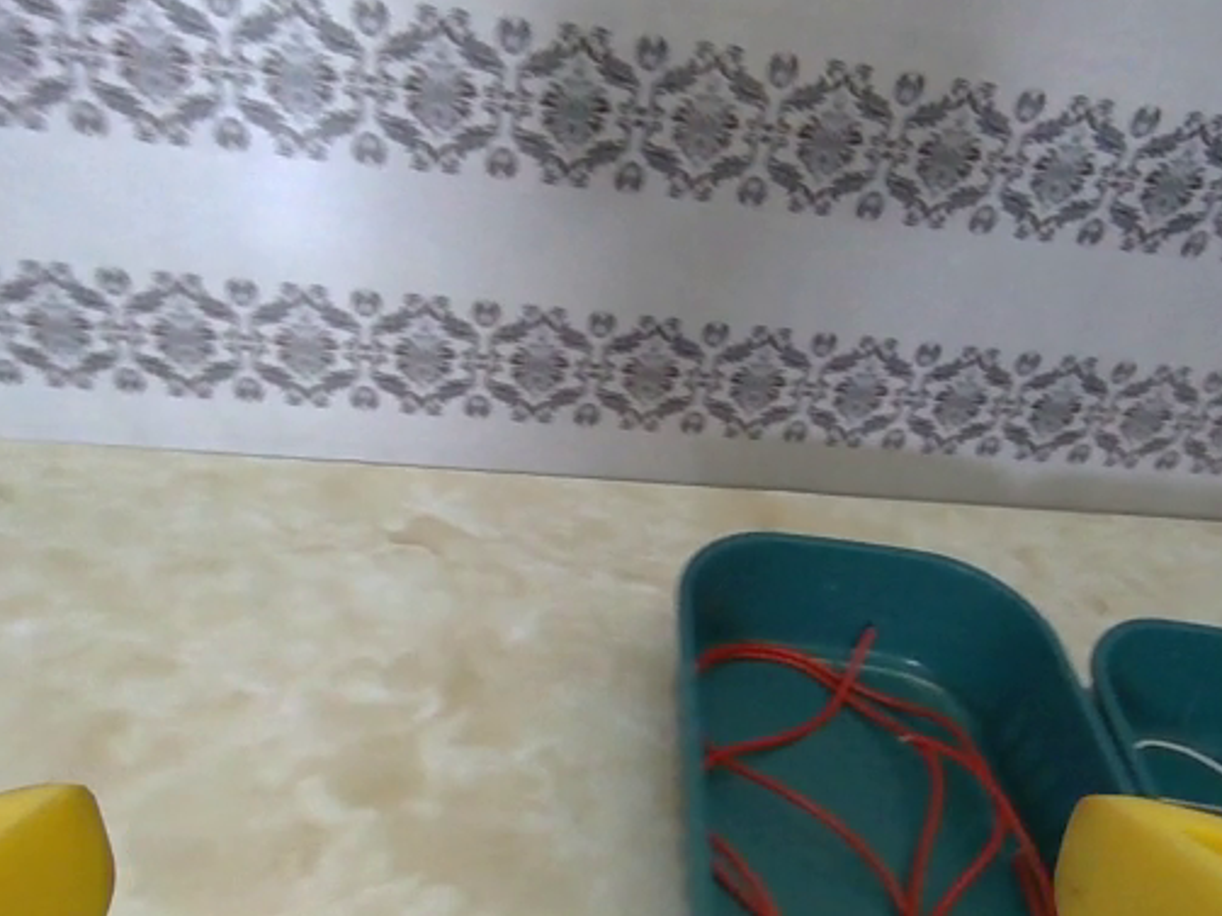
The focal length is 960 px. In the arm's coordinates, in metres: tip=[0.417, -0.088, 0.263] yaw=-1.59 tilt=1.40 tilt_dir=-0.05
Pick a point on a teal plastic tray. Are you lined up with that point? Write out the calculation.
Teal plastic tray: at (963, 647)
Spot straight below the gripper: below the picture
Error right in the picture ≈ 0.210 m
Error up in the picture ≈ 0.257 m
Picture right, in the arm's axes = (cos(yaw), sin(yaw)) = (cos(-1.59), sin(-1.59)) = (-0.019, -1.000)
Picture up, in the arm's axes = (-sin(yaw), cos(yaw)) = (1.000, -0.019)
Move = error right × picture right + error up × picture up = 0.210 × (-0.019, -1.000) + 0.257 × (1.000, -0.019) = (0.253, -0.215) m
Goal = tip + move = (0.417, -0.088) + (0.253, -0.215) = (0.670, -0.303) m
Length of the move = √(0.253² + (-0.215)²) = 0.332 m
Lined up (within 0.02 m)? 0.332 ≥ 0.02, so no
